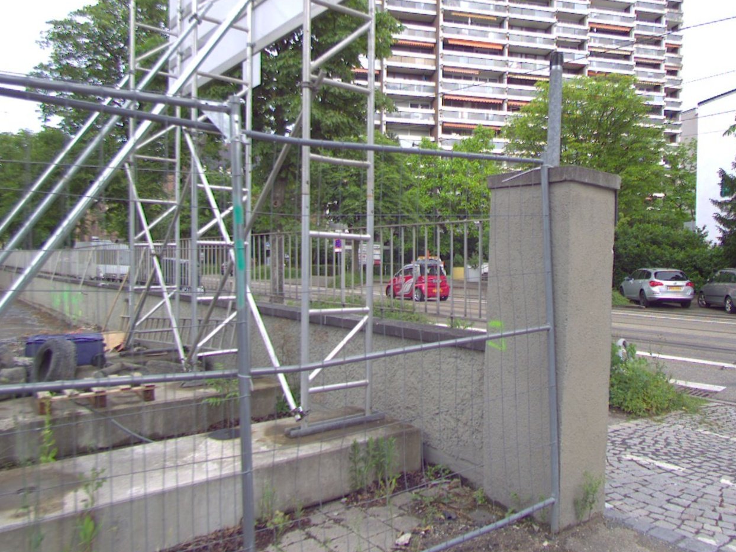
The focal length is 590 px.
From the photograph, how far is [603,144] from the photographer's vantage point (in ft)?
83.8

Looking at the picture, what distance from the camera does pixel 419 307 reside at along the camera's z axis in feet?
14.7

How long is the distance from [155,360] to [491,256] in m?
4.33

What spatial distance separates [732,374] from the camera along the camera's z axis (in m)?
8.57

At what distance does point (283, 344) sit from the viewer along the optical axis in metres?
5.63

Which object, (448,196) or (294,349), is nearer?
(294,349)

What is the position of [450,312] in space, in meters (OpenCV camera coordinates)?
(0.60, 0.25, 4.20)

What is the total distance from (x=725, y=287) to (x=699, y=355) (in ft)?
40.1

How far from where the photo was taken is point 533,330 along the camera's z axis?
1350 centimetres

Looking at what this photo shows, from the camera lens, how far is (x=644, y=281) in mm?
22341

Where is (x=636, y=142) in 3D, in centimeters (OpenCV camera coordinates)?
(1125, -540, 2376)

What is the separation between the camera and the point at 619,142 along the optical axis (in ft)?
81.5

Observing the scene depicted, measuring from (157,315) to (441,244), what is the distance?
5709mm

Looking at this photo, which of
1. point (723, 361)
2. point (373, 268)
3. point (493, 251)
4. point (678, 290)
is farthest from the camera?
point (678, 290)

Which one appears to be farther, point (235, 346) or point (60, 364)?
point (60, 364)

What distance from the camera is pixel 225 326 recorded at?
21.7 ft

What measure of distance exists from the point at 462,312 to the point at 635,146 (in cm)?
2535

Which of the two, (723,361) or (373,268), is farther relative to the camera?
(723,361)

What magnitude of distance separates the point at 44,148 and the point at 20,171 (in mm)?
3277

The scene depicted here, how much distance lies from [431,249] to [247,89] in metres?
2.26

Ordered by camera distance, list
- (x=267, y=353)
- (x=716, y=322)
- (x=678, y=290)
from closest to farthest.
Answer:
(x=267, y=353) → (x=716, y=322) → (x=678, y=290)

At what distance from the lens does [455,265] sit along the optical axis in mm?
4137

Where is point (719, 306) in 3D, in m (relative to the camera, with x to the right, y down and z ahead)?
(13.48, 1.12, 21.63)
